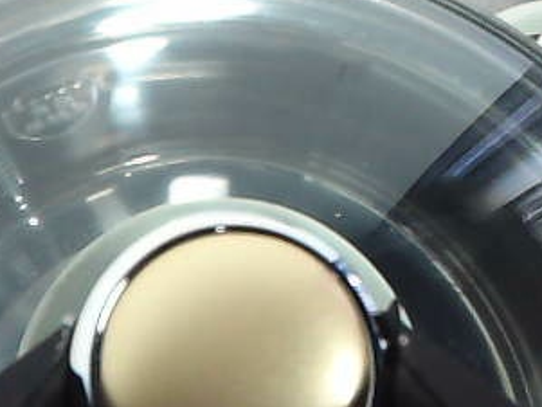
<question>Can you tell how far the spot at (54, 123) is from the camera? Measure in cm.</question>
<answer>Roughly 21.4 cm</answer>
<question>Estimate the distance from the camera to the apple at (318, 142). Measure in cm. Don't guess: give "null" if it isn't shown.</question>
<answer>null</answer>
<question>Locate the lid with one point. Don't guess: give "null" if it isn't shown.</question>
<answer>(4, 213)</answer>
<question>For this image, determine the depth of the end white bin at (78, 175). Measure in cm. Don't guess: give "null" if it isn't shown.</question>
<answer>null</answer>
